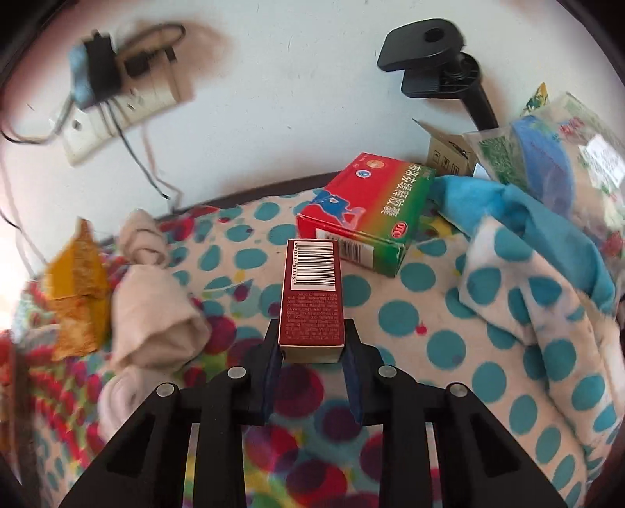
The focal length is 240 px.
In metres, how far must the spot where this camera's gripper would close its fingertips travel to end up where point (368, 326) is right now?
0.031

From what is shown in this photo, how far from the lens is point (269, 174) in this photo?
0.247 meters

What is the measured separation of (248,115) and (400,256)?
0.190m

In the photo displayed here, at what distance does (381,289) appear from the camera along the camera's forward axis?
14.5 centimetres

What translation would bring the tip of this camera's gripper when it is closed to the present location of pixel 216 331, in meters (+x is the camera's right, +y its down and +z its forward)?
(-0.062, 0.005, 0.012)

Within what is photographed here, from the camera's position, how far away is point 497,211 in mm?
135

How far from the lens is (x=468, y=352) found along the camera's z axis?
108 millimetres

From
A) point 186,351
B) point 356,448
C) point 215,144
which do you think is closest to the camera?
point 356,448

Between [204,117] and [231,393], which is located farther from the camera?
[204,117]

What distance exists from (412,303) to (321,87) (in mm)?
205

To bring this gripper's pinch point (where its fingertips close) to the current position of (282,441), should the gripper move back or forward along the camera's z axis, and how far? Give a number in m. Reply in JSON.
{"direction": "back", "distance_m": 0.034}

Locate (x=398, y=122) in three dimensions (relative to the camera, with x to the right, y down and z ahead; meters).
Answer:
(0.095, -0.157, 0.217)

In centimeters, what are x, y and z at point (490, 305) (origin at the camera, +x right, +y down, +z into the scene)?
(10.4, 2.3, 11.1)

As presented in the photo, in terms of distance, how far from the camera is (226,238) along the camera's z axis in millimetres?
191

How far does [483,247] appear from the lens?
0.343ft

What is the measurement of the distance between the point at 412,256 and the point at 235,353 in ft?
0.432

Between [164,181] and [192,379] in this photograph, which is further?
[164,181]

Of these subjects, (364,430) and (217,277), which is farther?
(217,277)

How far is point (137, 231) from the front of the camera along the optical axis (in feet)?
0.554

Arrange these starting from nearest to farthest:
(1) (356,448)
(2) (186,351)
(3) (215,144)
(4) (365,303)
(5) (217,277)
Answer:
(1) (356,448), (2) (186,351), (4) (365,303), (5) (217,277), (3) (215,144)

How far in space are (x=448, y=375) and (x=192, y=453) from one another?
139 millimetres

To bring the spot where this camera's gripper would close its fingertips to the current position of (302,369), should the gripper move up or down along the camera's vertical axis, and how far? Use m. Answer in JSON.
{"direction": "down", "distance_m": 0.019}

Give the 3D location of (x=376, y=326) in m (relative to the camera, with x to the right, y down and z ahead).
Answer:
(0.037, 0.034, 0.130)

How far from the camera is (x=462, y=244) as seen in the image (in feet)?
0.519

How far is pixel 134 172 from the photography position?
8.07 inches

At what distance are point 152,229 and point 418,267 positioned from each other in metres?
0.223

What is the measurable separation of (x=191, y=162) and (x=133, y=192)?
0.090m
